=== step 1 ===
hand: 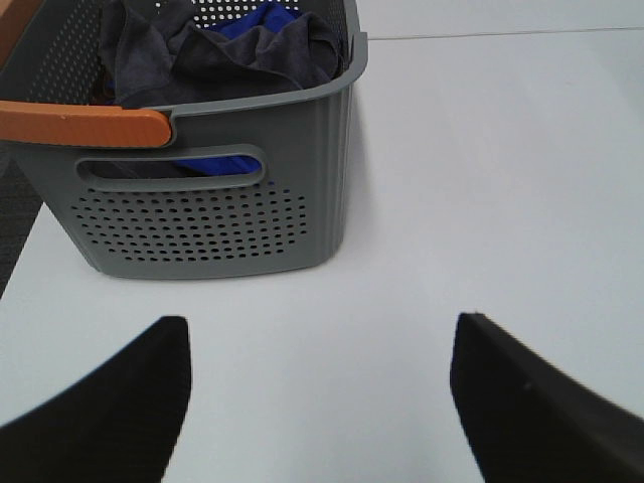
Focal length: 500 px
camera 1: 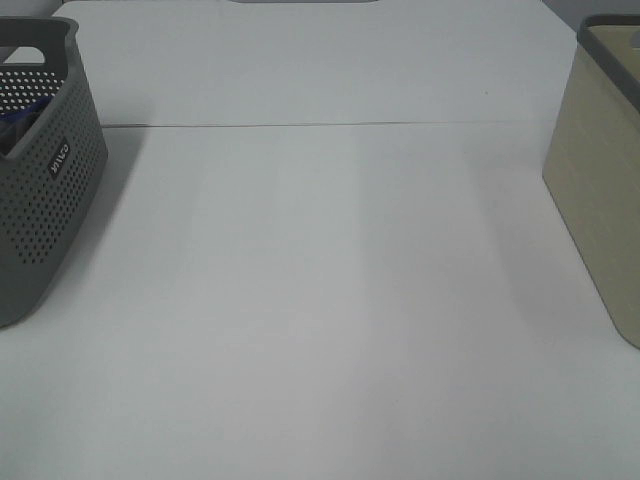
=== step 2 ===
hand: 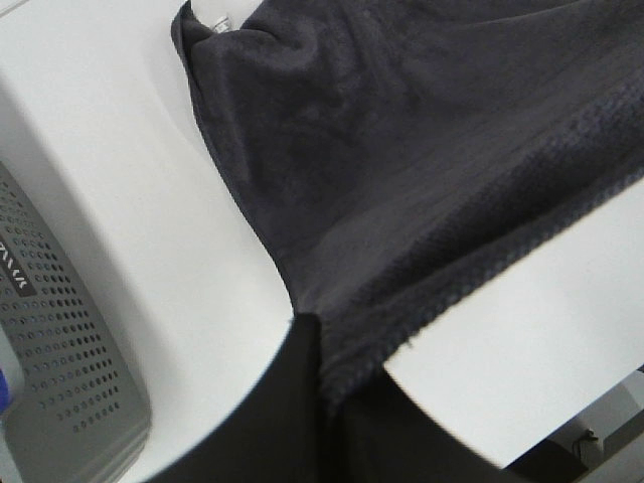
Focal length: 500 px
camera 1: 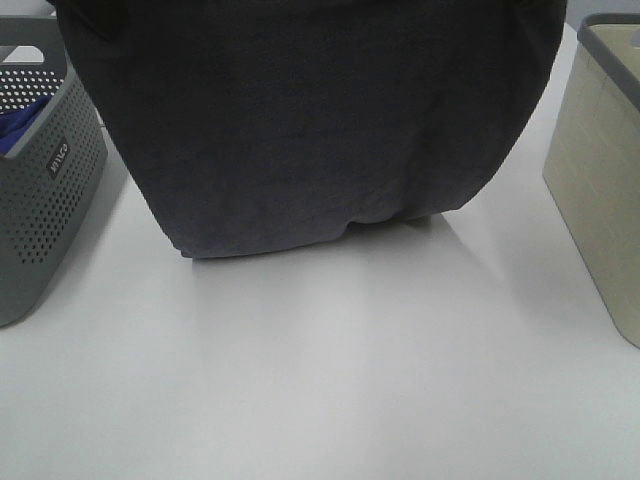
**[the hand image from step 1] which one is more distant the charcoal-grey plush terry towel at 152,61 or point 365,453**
the charcoal-grey plush terry towel at 152,61

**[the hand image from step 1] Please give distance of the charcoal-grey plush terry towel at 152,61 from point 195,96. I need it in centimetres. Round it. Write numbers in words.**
seven centimetres

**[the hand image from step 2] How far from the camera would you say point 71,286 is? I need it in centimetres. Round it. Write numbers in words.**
thirty-eight centimetres

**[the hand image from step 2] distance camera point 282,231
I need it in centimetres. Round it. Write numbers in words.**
forty-two centimetres

